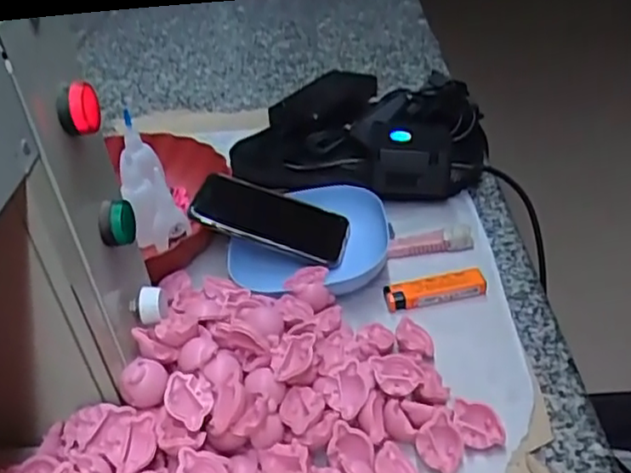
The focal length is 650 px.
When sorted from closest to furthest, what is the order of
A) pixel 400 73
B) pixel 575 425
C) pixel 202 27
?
pixel 575 425 < pixel 400 73 < pixel 202 27

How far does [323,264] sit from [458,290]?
11.3cm

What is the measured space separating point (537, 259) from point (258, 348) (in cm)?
26.4

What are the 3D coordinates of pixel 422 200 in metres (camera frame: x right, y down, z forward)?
(0.103, -0.035, 0.626)

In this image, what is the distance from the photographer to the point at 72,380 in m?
0.402

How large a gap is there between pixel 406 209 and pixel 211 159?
0.221 m

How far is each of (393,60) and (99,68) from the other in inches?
19.56

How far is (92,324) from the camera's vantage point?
375 millimetres

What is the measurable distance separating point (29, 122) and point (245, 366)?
0.207 m

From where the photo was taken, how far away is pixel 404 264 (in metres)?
0.566

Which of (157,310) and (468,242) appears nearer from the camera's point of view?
(157,310)

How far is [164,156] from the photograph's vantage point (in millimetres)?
736

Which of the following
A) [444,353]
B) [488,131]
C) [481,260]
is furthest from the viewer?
[488,131]

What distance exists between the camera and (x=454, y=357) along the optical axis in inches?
18.57

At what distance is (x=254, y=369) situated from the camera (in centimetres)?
43.4

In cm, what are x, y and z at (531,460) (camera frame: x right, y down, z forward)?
(13.3, 13.9, 40.2)

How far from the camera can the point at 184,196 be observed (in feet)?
2.277

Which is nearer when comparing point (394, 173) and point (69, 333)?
point (69, 333)

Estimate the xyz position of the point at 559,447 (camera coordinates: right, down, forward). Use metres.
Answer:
(0.154, 0.133, 0.410)

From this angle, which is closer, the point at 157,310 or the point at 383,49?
the point at 157,310

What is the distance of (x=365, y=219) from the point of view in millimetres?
596

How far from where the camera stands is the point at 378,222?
1.967ft

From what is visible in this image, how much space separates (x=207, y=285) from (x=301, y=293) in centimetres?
8.3
